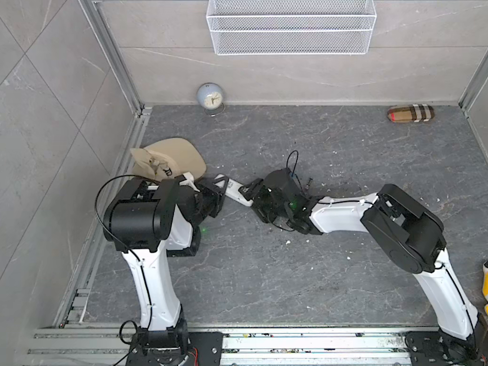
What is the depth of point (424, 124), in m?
1.182
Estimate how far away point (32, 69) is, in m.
0.761
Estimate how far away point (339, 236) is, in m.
0.922
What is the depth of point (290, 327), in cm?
79.2
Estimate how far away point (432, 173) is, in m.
1.051
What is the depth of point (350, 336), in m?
0.785
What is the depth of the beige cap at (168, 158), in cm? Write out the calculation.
Edges: (134, 160), (202, 157)
Physical size ≈ 19.5 cm
Apparent size = √((202 - 134)² + (160 - 157)²) = 68 px
Focal length ≈ 340 px
Distance from the camera = focal length · physical size / apparent size = 340 · 19.5 / 68 = 97.5 cm
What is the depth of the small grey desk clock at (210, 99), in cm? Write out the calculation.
Edges: (205, 82), (216, 116)
Physical size ≈ 12.5 cm
Apparent size = √((216 - 205)² + (116 - 82)²) = 36 px
Distance from the camera = focal length · physical size / apparent size = 340 · 12.5 / 36 = 118.1 cm
